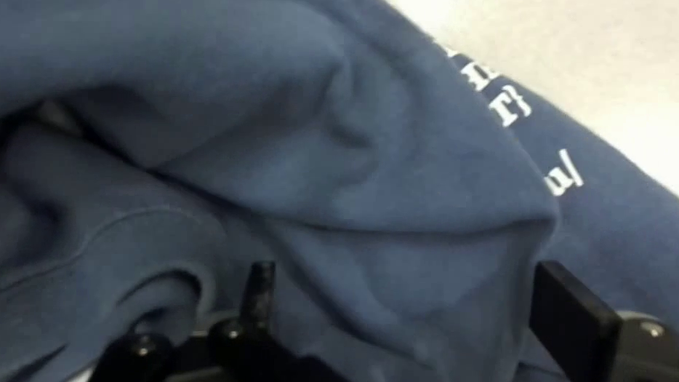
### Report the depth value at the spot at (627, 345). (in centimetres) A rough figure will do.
About 11 centimetres.

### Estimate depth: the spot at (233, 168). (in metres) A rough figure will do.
About 0.15 metres.

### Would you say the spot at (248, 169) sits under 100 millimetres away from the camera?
no

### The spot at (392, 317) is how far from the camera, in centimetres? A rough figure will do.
Close to 17 centimetres.

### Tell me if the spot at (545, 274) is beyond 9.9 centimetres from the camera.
yes

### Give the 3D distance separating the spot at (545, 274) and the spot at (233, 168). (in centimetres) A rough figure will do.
My estimate is 9 centimetres.

